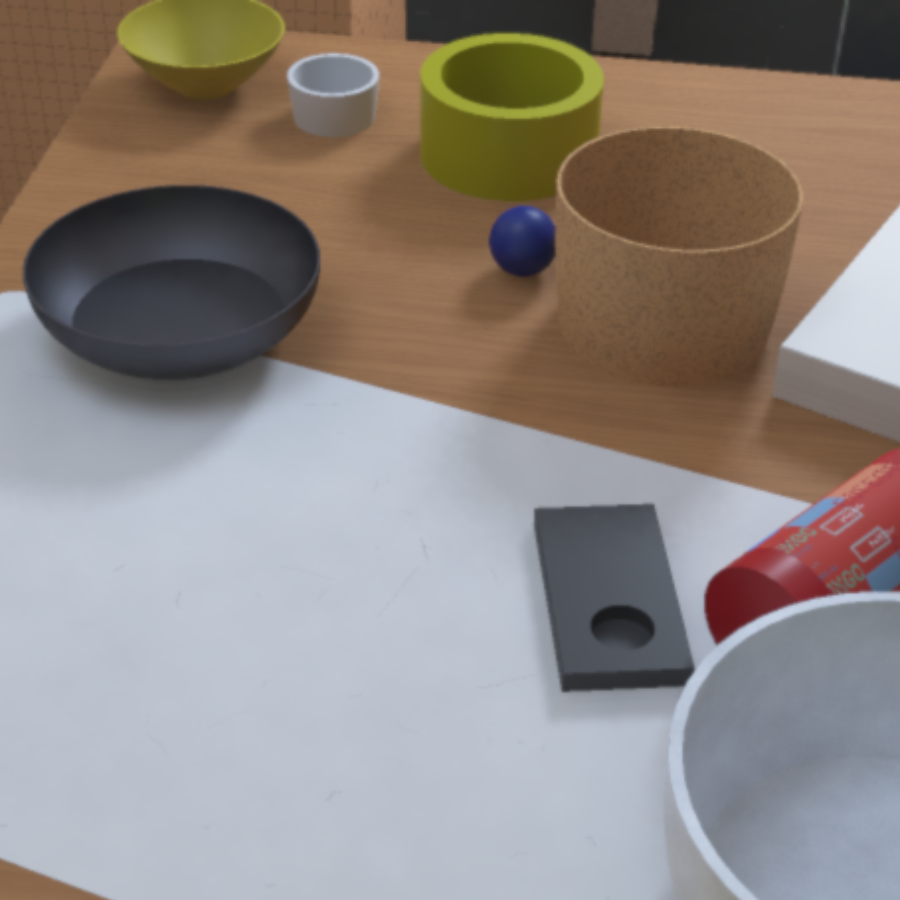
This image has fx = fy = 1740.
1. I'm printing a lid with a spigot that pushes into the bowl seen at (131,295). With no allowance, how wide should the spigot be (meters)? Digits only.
0.133
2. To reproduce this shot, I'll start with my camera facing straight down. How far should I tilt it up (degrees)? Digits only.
51
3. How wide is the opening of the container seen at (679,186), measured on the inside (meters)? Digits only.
0.107
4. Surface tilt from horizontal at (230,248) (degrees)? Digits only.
45
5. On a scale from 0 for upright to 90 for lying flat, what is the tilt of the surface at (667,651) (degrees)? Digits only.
90
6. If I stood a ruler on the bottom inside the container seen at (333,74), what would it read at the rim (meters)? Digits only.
0.022
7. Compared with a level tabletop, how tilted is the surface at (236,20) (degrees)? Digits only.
53
